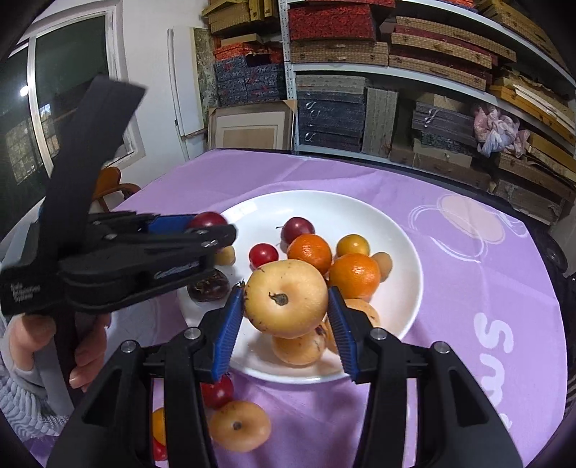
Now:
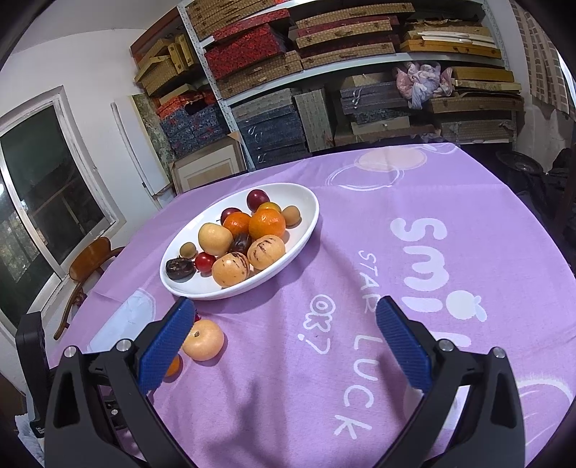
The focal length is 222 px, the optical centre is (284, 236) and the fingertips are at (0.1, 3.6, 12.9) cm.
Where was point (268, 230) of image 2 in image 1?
[362, 292]
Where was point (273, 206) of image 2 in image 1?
[366, 249]
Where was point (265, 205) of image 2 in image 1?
[358, 247]
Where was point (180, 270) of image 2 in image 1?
[211, 293]
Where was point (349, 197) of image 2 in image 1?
[441, 260]
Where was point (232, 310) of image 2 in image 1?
[284, 386]
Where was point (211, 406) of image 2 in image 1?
out of view
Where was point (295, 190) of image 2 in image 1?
[387, 227]
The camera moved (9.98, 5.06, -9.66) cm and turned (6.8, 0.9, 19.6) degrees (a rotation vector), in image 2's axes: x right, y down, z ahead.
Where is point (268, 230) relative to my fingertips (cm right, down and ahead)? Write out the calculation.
In image 1: (362, 292)
Lens distortion: small
With the camera's turn undone = (362, 292) rotated by (-6.8, -0.9, -19.6) degrees = (380, 290)
Parallax in x = 380 - 268 = 112 px
Pixels from centre = 380 - 284 = 96 px
Depth = (focal length * move right - pixels from centre * move ahead) / parallax = (222 * 9.98 - 96 * (-9.66)) / 112 = (2215.56 - (-927.36)) / 112 = 3142.92 / 112 = 28.1 cm
Right of the camera = (x - centre x) * depth / focal length = (268 - 284) * 28.1 / 222 = -2.0 cm
Down from the camera = (y - centre y) * depth / focal length = (230 - 236) * 28.1 / 222 = -0.8 cm
From the fingertips = (right, down, depth) - fingertips = (-2.0, -0.8, 28.1) - (0.1, 3.6, 12.9) = (-2.1, -4.4, 15.2) cm
Would closing now pinch that exact spot? no
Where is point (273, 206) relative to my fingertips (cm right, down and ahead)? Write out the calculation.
In image 1: (366, 249)
Lens distortion: small
With the camera's turn undone = (366, 249) rotated by (-6.8, -0.9, -19.6) degrees = (367, 247)
Parallax in x = 367 - 273 = 94 px
Pixels from centre = 367 - 284 = 83 px
Depth = (focal length * move right - pixels from centre * move ahead) / parallax = (222 * 9.98 - 83 * (-9.66)) / 94 = (2215.56 - (-801.78)) / 94 = 3017.34 / 94 = 32.1 cm
Right of the camera = (x - centre x) * depth / focal length = (273 - 284) * 32.1 / 222 = -1.6 cm
Down from the camera = (y - centre y) * depth / focal length = (206 - 236) * 32.1 / 222 = -4.3 cm
From the fingertips = (right, down, depth) - fingertips = (-1.6, -4.3, 32.1) - (0.1, 3.6, 12.9) = (-1.7, -7.9, 19.2) cm
Would closing now pinch that exact spot? no
